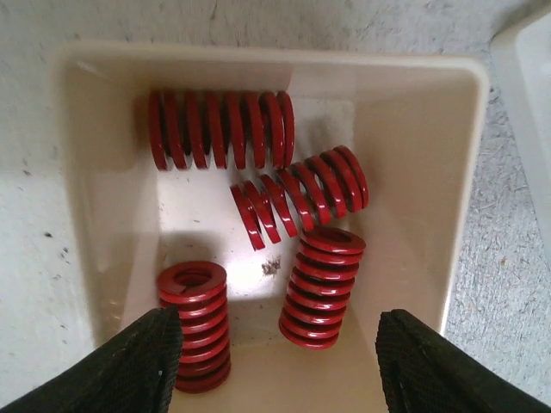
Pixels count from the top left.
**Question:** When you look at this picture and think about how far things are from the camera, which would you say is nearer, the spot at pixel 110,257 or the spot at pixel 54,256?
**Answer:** spot at pixel 110,257

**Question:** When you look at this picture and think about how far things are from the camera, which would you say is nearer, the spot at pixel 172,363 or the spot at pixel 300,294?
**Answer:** spot at pixel 172,363

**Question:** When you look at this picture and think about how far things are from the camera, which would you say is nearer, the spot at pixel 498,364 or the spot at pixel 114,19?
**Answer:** spot at pixel 114,19

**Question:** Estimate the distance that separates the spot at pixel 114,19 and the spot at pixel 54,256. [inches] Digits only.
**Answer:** 4.1

